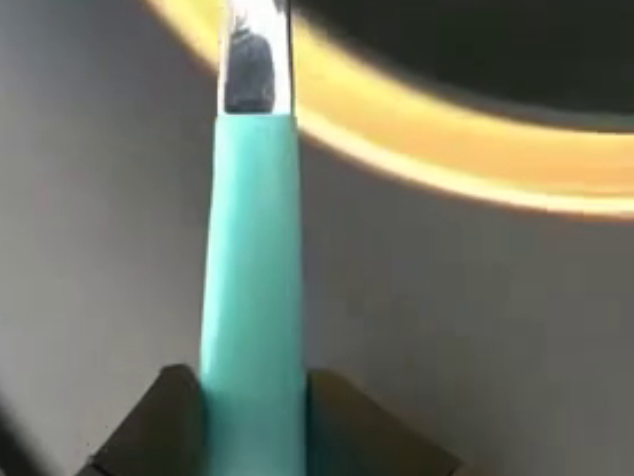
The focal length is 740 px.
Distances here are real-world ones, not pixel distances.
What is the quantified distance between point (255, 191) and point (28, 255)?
0.275 m

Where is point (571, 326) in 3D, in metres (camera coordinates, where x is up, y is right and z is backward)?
(-0.027, 0.074, -0.236)

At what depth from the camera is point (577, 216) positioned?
217 millimetres

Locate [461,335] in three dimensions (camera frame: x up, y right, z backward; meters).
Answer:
(-0.032, 0.046, -0.255)

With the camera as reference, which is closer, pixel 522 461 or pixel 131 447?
pixel 131 447

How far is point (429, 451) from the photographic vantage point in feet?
0.257

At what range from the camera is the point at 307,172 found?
247 mm

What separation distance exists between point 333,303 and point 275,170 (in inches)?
6.95

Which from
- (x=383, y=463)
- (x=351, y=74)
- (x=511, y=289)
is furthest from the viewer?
(x=511, y=289)

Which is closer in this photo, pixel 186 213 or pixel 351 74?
pixel 351 74

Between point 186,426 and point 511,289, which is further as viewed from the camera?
point 511,289

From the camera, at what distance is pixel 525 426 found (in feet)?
0.864

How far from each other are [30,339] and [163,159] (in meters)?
0.167

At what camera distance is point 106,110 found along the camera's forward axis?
26.9cm

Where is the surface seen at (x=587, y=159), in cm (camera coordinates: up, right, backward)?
(1.8, 6.3, -19.1)

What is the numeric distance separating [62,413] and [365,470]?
0.371 m

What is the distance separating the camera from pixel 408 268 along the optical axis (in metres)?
0.250

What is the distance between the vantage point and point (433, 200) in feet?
0.763

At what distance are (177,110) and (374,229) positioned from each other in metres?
0.079

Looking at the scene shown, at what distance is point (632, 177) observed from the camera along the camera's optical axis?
0.609 feet

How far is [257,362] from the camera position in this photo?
0.315ft

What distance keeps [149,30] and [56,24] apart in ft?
0.138

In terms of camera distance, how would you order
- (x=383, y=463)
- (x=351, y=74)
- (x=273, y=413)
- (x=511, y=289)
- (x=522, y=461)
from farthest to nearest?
(x=522, y=461) → (x=511, y=289) → (x=351, y=74) → (x=273, y=413) → (x=383, y=463)
